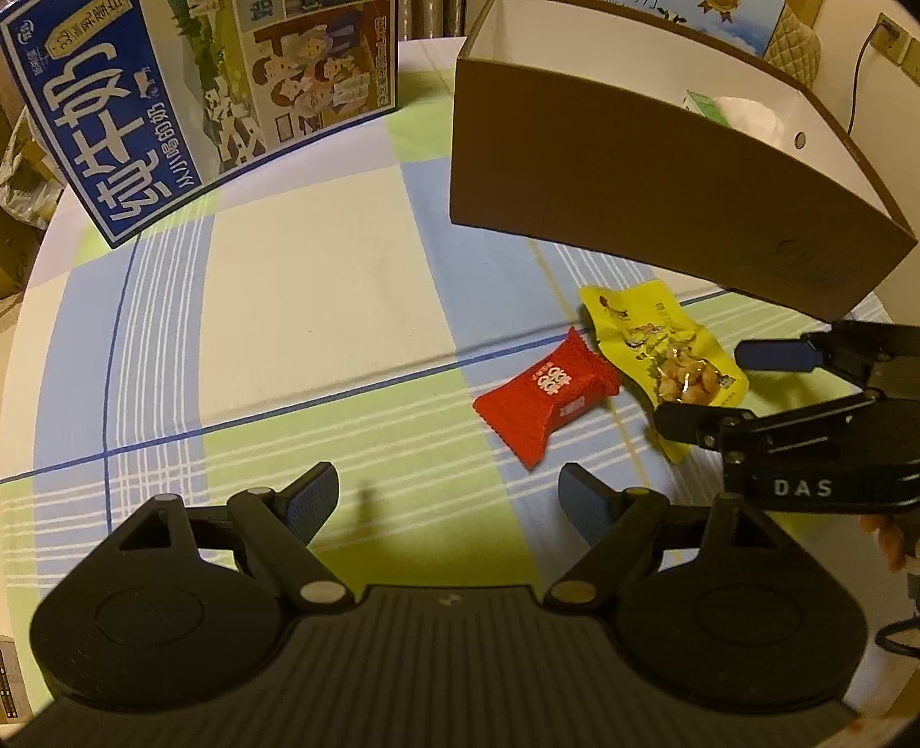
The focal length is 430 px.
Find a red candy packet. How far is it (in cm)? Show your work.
Position in the image: (547, 397)
Endpoints: (500, 437), (594, 352)
Apparent size = √((594 − 500)² + (437 − 352)²) = 127 px
Real size ≈ 6.3 cm
Depth = focal length × real size ÷ apparent size = 430 × 6.3 ÷ 127 = 21.3 cm
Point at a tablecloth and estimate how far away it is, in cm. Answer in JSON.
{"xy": [317, 288], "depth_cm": 24.6}
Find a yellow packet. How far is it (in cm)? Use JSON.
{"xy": [662, 346], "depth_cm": 22.1}
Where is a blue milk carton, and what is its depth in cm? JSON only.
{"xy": [144, 115], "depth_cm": 19.8}
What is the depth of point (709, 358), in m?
0.217
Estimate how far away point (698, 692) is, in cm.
3.4
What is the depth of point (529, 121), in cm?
19.4
